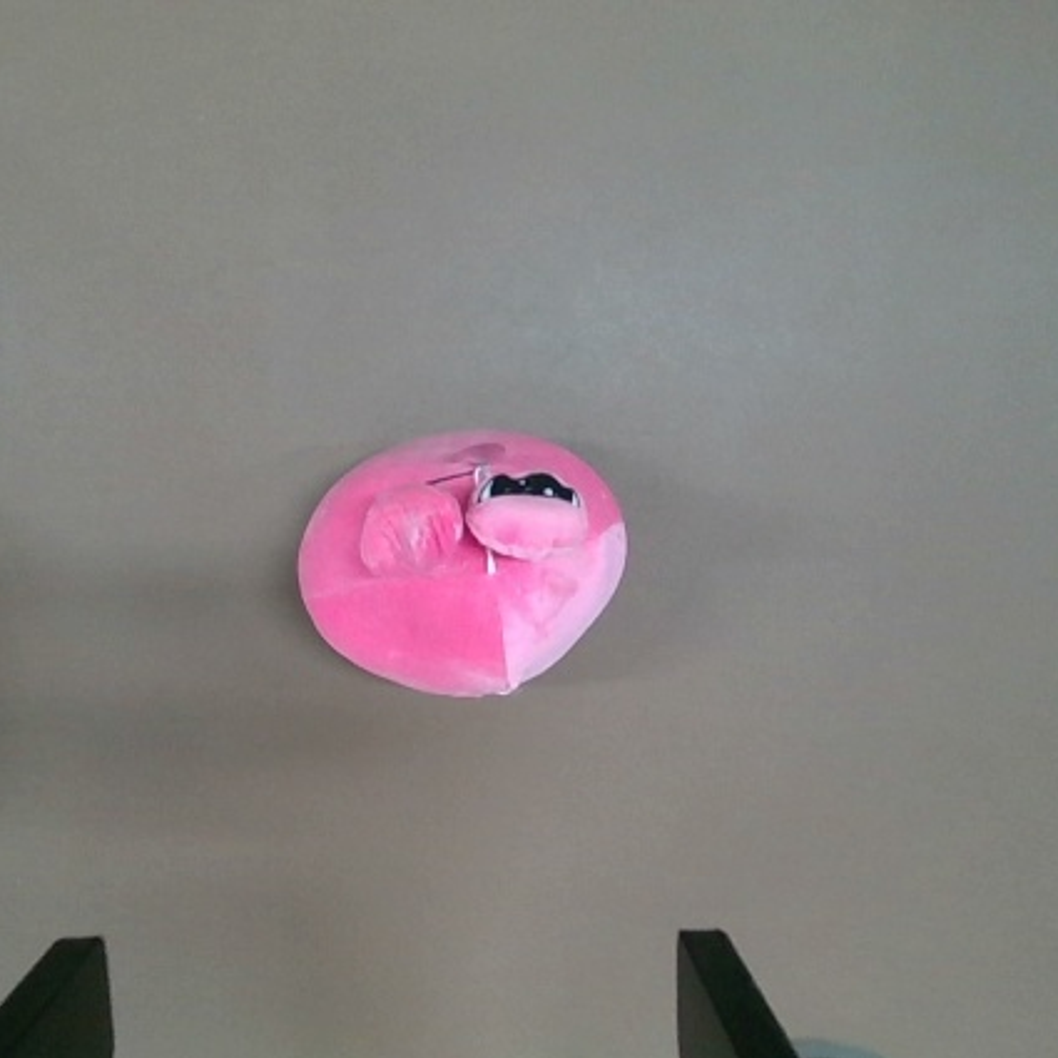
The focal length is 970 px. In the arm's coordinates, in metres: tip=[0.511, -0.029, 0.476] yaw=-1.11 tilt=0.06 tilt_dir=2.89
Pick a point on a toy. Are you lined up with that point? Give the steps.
Toy: at (466, 588)
Going straight down, the gripper lands at: (457, 614)
Error right in the picture ≈ 0.005 m
Error up in the picture ≈ 0.014 m
Picture right, in the arm's axes = (cos(yaw), sin(yaw)) = (cos(-1.11), sin(-1.11)) = (0.445, -0.896)
Picture up, in the arm's axes = (-sin(yaw), cos(yaw)) = (0.896, 0.445)
Move = error right × picture right + error up × picture up = 0.005 × (0.445, -0.896) + 0.014 × (0.896, 0.445) = (0.015, 0.002) m
Target = tip + move = (0.511, -0.029) + (0.015, 0.002) = (0.526, -0.027) m
Distance to move = √(0.015² + 0.002²) = 0.015 m
Lined up (within 0.02 m)? 0.015 < 0.02, so yes
